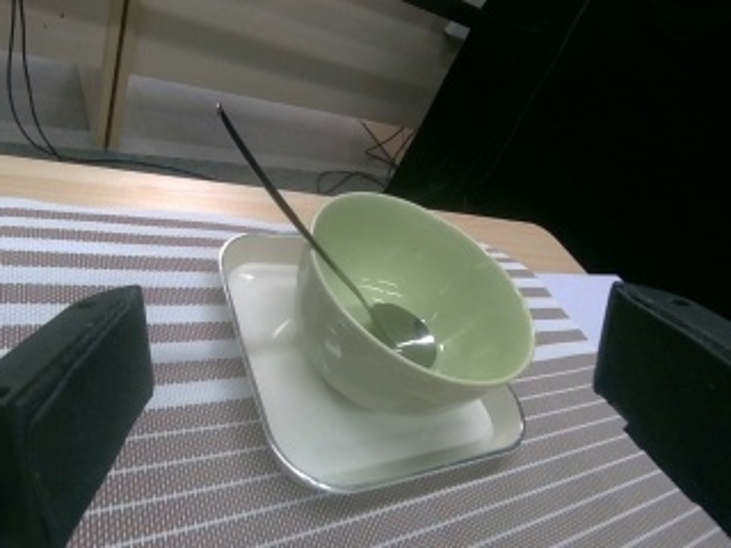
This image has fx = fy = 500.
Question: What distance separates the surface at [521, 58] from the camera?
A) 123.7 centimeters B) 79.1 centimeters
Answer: A

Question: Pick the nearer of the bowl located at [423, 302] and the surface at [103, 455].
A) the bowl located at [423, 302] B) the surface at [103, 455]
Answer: B

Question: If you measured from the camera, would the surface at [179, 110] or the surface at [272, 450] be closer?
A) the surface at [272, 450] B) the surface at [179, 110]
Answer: A

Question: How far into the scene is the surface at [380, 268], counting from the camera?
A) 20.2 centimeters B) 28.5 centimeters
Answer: B

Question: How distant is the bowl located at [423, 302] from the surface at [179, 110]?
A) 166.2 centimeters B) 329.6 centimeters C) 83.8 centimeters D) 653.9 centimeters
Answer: A

